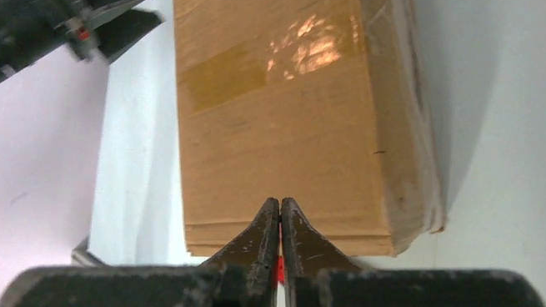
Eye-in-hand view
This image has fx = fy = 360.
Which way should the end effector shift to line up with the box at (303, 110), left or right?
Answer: Right
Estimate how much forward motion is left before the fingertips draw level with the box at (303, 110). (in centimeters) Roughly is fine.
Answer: 11 centimeters
